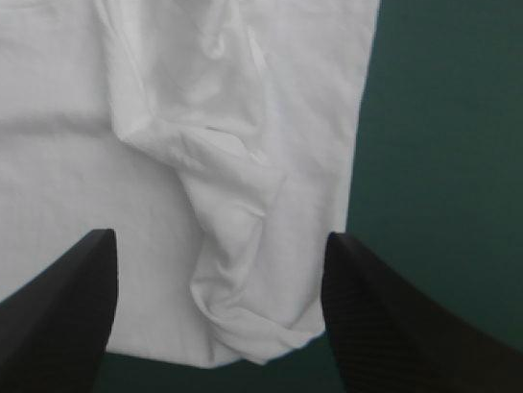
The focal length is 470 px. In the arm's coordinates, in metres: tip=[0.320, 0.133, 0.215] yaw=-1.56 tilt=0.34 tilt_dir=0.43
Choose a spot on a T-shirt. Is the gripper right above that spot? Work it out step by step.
T-shirt: at (153, 85)
Going straight down, the gripper lands at: (247, 195)
Error right in the image: about -0.051 m
Error up in the image: about 0.053 m
Image right, in the arm's axes = (cos(yaw), sin(yaw)) = (cos(-1.56), sin(-1.56)) = (0.011, -1.000)
Image up, in the arm's axes = (-sin(yaw), cos(yaw)) = (1.000, 0.011)
Move = error right * image right + error up * image up = -0.051 * (0.011, -1.000) + 0.053 * (1.000, 0.011) = (0.052, 0.052) m
New position = tip + move = (0.320, 0.133) + (0.052, 0.052) = (0.372, 0.185) m
Length of the move = sqrt(0.052^2 + 0.052^2) = 0.074 m
Lined up (within 0.02 m)? 0.074 >= 0.02, so no
